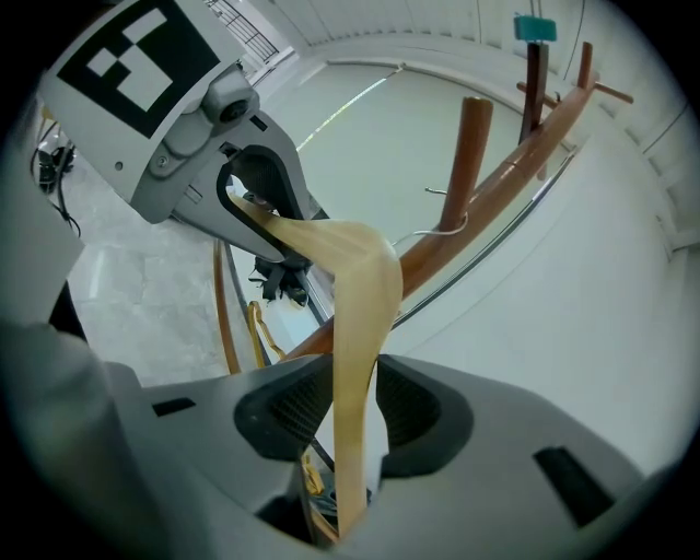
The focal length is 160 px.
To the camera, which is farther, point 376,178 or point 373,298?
point 376,178

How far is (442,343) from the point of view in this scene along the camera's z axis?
0.58 m

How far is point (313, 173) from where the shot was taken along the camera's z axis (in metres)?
1.24

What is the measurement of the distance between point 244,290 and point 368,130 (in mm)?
1598

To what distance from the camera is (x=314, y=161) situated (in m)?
1.26

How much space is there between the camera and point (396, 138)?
0.94 m

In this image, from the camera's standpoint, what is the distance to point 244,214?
0.11 metres

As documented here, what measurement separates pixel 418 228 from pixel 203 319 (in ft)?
4.84

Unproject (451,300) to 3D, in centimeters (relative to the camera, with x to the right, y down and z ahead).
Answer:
(38.2, 9.9, 57.9)

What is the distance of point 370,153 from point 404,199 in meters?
0.48

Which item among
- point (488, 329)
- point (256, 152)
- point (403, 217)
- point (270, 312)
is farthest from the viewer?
point (270, 312)

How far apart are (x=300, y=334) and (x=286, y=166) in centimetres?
114.9

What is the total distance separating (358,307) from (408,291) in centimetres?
6.0

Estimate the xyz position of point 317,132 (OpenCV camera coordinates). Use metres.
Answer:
(-0.336, -1.381, 1.297)

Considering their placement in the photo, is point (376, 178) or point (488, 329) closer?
point (488, 329)

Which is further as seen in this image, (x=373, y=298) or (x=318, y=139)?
(x=318, y=139)

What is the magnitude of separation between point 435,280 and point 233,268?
1571 mm

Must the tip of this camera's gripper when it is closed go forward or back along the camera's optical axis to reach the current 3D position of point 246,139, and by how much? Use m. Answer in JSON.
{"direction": "back", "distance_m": 0.022}

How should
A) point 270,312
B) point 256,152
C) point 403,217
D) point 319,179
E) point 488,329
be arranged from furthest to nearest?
point 319,179
point 270,312
point 403,217
point 488,329
point 256,152

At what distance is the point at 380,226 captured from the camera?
3.141 feet

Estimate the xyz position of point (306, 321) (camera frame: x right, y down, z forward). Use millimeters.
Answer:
(-342, 349, 1190)

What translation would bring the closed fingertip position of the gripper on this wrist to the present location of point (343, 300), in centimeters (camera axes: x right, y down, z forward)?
(0.1, -3.6, 0.5)

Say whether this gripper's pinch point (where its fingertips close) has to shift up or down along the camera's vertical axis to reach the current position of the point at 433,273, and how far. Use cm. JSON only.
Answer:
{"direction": "up", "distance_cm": 5.4}

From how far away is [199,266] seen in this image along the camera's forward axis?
104.6cm

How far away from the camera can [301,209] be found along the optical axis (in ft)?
0.46

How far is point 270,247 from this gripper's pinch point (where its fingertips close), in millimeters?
99

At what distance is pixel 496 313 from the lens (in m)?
0.50
